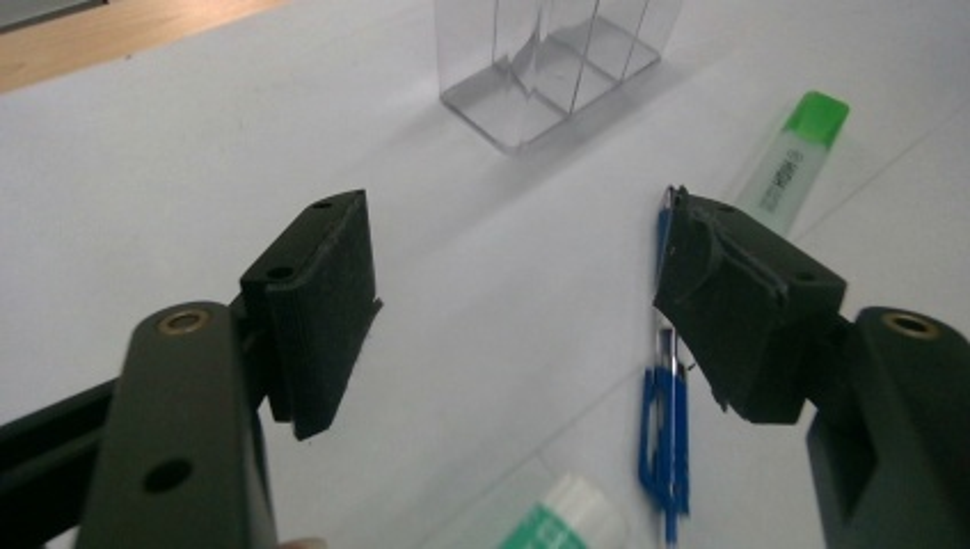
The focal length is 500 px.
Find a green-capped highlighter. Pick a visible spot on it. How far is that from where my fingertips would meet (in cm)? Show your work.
Where the fingertips would meet: at (506, 253), depth ≈ 10.8 cm
Green-capped highlighter: at (794, 161), depth ≈ 23.0 cm
Forward = object depth − fingertip depth = 23.0 − 10.8 = 12.2 cm
Right of the fingertips ≈ 14.0 cm
Down from the fingertips ≈ -4.8 cm
Straight-line distance = √(forward² + right² + down²) = √(12.2² + 14.0² + (-4.8)²) = 19.2 cm
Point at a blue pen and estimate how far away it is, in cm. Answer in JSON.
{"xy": [666, 435], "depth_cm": 17.0}
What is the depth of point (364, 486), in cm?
16.1
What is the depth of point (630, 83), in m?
0.278
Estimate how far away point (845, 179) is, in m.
0.245
